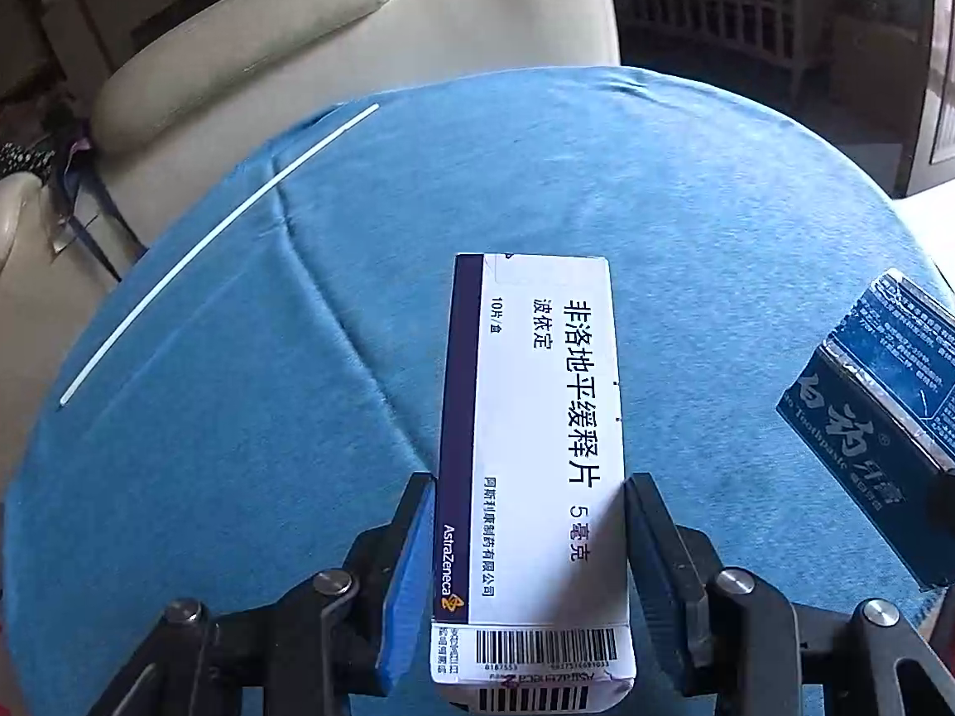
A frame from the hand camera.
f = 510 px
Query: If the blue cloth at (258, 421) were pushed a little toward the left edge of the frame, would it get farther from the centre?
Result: yes
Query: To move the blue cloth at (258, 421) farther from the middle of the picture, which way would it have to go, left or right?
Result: left
